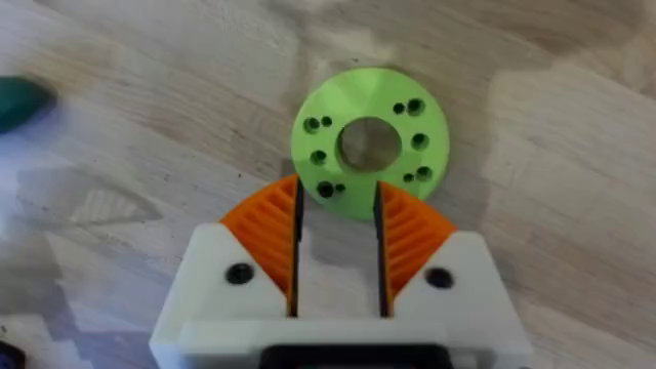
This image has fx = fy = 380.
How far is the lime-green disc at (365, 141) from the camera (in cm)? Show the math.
Physical size ≈ 8.9 cm
Edge pixels: (295, 168), (443, 113)
Size in the image = √((443 − 295)² + (168 − 113)²) = 158 px
Depth = focal length × physical size / size in the image = 380 × 8.9 / 158 = 21.4 cm
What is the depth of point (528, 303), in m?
0.25
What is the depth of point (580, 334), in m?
0.25
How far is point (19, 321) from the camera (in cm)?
30.3
